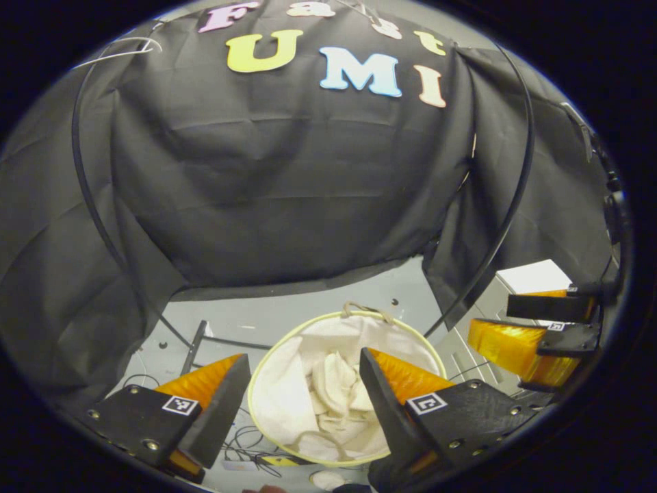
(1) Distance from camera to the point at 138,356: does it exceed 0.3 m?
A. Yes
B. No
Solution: A. Yes
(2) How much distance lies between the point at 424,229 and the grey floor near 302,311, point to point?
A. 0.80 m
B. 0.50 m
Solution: A. 0.80 m
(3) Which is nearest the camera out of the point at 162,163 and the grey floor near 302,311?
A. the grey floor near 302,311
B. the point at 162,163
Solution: B. the point at 162,163
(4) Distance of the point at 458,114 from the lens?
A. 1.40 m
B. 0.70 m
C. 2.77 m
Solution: B. 0.70 m
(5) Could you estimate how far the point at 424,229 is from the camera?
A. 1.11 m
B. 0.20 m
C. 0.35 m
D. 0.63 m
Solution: A. 1.11 m
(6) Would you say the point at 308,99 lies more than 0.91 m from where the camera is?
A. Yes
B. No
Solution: B. No
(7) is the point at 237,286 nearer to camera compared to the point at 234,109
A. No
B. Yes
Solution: A. No
